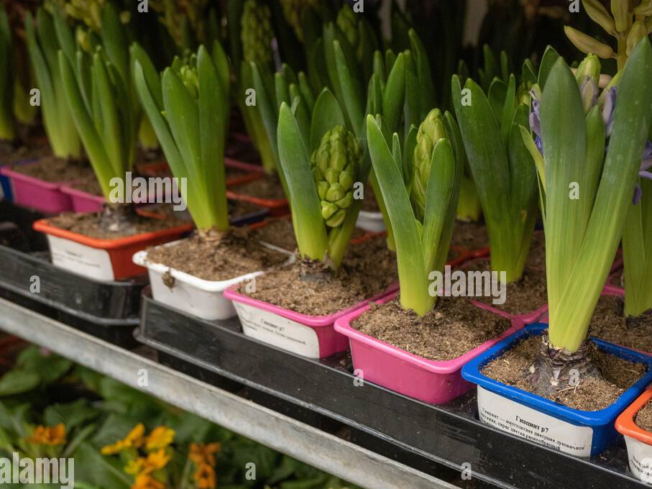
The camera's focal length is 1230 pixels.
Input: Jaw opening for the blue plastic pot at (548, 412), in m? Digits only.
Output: 0.069
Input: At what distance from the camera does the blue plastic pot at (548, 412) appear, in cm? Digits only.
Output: 56.1
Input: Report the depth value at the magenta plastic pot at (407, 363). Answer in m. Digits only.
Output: 0.603
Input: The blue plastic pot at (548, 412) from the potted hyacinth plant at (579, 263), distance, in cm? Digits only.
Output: 7.0
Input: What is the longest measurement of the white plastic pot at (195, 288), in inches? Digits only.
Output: 3.2
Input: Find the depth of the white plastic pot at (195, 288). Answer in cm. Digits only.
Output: 69.0
